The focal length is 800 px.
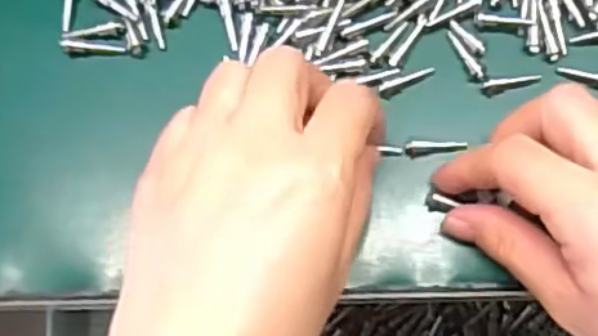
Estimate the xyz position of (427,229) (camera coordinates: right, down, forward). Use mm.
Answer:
(50, 24, 307)

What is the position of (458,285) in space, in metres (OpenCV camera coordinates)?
(0.060, 0.045, 0.301)

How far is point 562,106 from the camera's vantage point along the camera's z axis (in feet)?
0.879

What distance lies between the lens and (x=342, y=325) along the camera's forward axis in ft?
1.398

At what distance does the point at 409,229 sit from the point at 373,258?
18 millimetres

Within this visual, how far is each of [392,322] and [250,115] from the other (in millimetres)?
204

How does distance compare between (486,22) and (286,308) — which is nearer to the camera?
(286,308)

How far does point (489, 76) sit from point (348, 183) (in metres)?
0.096

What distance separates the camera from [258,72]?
27.4 centimetres

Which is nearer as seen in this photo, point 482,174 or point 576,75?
point 482,174

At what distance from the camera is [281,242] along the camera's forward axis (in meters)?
0.243

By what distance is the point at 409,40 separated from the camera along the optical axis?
32.2cm

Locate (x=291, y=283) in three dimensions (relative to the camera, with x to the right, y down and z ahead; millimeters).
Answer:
(-2, 35, 243)

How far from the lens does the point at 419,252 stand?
0.306 meters

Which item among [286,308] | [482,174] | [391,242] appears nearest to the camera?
[286,308]

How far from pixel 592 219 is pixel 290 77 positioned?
0.357ft

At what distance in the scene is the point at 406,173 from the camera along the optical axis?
0.312m

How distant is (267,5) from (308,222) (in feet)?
0.389

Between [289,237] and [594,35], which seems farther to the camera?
[594,35]

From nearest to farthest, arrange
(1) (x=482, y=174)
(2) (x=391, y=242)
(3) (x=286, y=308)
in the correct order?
(3) (x=286, y=308)
(1) (x=482, y=174)
(2) (x=391, y=242)

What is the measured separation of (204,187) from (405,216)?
0.091 m

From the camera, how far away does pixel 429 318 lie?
429 millimetres

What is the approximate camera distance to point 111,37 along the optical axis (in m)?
0.336
